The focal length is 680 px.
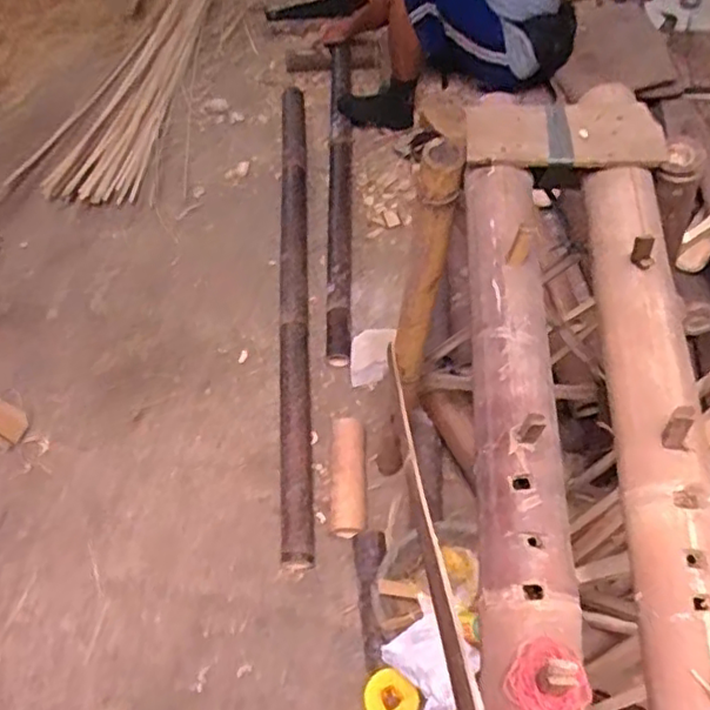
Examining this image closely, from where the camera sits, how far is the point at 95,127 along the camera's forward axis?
220.9cm

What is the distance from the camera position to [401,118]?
2.181m

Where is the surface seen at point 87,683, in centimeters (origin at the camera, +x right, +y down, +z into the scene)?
(-49.8, 61.0, 128.1)

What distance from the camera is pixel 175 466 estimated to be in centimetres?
147.3

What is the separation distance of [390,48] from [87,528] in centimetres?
166.7

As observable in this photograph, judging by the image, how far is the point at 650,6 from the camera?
2274mm

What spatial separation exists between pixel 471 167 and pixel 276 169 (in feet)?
4.908

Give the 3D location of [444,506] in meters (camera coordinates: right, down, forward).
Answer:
(0.186, 0.312, 1.436)

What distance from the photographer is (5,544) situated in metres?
1.398

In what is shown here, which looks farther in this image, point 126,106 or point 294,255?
point 126,106

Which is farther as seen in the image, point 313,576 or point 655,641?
point 313,576

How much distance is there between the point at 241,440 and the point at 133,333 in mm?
448

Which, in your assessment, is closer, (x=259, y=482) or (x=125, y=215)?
(x=259, y=482)

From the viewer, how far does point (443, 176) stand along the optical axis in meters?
0.743

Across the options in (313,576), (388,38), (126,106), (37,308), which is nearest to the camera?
(313,576)

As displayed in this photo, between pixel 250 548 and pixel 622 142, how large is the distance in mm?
1037

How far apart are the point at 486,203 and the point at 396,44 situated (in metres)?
1.629

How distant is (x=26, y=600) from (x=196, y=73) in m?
2.094

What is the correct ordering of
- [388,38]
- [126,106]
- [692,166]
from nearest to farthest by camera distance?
[692,166], [388,38], [126,106]

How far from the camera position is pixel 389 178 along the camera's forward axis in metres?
2.076

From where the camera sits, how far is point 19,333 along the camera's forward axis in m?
1.689

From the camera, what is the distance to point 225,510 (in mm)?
1431

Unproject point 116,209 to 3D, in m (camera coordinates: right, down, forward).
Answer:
(-0.701, -0.428, 1.983)
